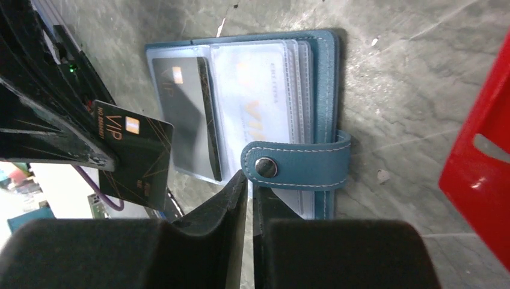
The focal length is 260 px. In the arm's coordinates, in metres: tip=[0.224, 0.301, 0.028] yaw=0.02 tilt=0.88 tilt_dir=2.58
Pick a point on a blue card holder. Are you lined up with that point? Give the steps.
Blue card holder: at (312, 164)
Going straight down, the gripper lands at: (269, 165)
Offset right in the picture ≈ 0.046 m
Offset up in the picture ≈ 0.029 m
Picture right, in the arm's axes = (cos(yaw), sin(yaw)) = (cos(0.02), sin(0.02)) = (1.000, 0.020)
Picture up, in the arm's axes = (-sin(yaw), cos(yaw)) = (-0.020, 1.000)
Move = offset right × picture right + offset up × picture up = 0.046 × (1.000, 0.020) + 0.029 × (-0.020, 1.000) = (0.045, 0.030) m
Target = tip + move = (0.224, 0.301) + (0.045, 0.030) = (0.269, 0.331) m
Length of the move = √(0.045² + 0.030²) = 0.054 m
Lined up (within 0.02 m)? 0.054 ≥ 0.02, so no
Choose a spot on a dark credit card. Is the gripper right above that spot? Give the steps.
Dark credit card: at (135, 135)
Going straight down, the gripper lands at: (269, 165)
Offset right in the picture ≈ -0.080 m
Offset up in the picture ≈ 0.011 m
Picture right, in the arm's axes = (cos(yaw), sin(yaw)) = (cos(0.02), sin(0.02)) = (1.000, 0.020)
Picture up, in the arm's axes = (-sin(yaw), cos(yaw)) = (-0.020, 1.000)
Move = offset right × picture right + offset up × picture up = -0.080 × (1.000, 0.020) + 0.011 × (-0.020, 1.000) = (-0.080, 0.009) m
Target = tip + move = (0.224, 0.301) + (-0.080, 0.009) = (0.144, 0.310) m
Length of the move = √((-0.080)² + 0.009²) = 0.081 m
Lined up (within 0.02 m)? 0.081 ≥ 0.02, so no
